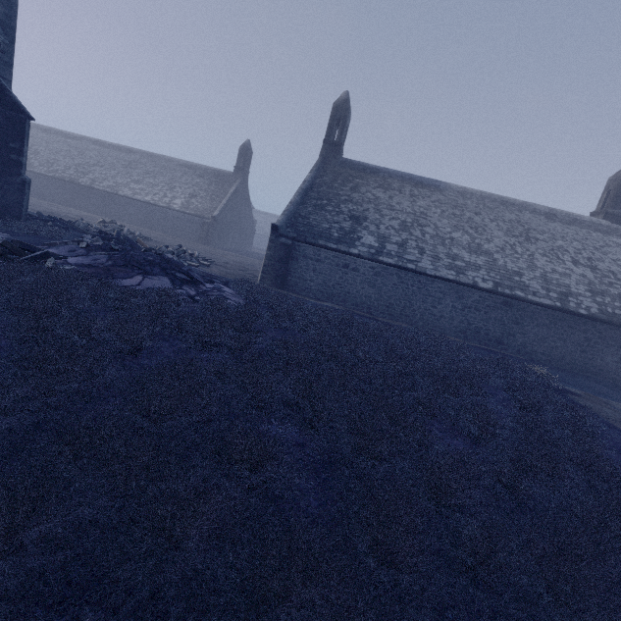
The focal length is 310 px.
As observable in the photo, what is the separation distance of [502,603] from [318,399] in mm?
2880

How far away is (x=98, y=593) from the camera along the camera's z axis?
2061 mm

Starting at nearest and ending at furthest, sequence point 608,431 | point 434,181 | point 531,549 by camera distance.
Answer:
point 531,549 → point 608,431 → point 434,181

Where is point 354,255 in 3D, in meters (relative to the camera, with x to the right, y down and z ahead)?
(2.31, -2.88, 16.41)

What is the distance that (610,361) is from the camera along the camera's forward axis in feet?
51.1

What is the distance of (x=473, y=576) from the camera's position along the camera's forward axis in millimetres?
2908

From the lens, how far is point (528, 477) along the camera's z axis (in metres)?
4.31

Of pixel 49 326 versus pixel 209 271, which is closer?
pixel 49 326

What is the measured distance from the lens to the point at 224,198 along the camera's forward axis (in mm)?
35807

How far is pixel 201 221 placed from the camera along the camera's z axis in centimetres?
3403

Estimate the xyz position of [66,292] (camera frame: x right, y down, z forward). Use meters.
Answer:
(-5.06, -0.37, 6.52)

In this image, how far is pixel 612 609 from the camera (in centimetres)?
244

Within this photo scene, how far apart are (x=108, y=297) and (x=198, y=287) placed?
154 inches

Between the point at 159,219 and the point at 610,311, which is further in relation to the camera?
the point at 159,219

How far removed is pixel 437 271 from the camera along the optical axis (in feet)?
52.9

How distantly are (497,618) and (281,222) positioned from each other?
16.5 meters

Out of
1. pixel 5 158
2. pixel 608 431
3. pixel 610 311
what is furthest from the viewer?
pixel 610 311

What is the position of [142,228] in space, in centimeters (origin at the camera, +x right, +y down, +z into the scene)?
(-1855, -914, 3475)

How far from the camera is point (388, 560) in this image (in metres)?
2.58

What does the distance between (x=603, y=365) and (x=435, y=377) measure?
14605 millimetres

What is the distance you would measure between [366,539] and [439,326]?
15307 mm

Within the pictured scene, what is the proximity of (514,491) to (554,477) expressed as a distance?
2.37ft
